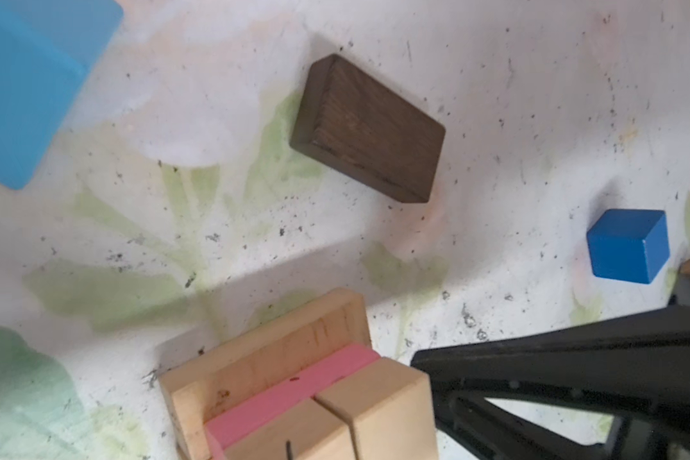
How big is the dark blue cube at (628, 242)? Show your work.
Actual span ≈ 4.1 cm
Endpoints: (628, 208), (628, 281)
Apparent span = 281 - 208 = 73 px
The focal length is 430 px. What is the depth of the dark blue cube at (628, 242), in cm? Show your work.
Depth = focal length * actual span / apparent span = 430 * 4.1 / 73 = 24.2 cm
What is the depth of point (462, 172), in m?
0.20
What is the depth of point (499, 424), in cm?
14.0
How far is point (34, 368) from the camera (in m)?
0.12
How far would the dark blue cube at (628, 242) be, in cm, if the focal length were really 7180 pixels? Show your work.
Depth = focal length * actual span / apparent span = 7180 * 4.1 / 73 = 403.3 cm
